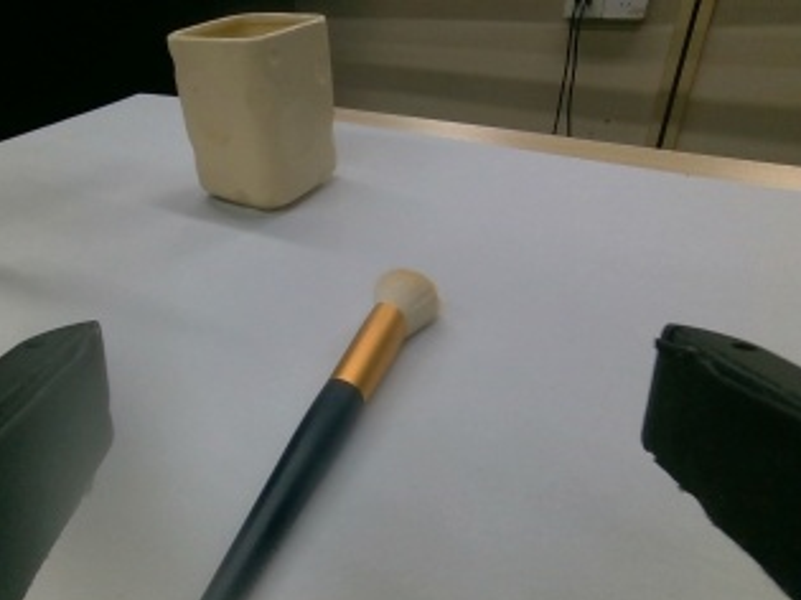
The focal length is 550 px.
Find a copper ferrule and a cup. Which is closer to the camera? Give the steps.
Copper ferrule: at (372, 352), depth ≈ 21.9 cm
Cup: at (247, 57), depth ≈ 30.8 cm
Compare the depths: 21.9 < 30.8
Closer: copper ferrule
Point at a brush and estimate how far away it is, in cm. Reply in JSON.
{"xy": [405, 296], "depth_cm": 24.0}
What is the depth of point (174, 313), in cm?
28.1
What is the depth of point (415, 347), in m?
0.244
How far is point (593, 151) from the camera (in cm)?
46.1
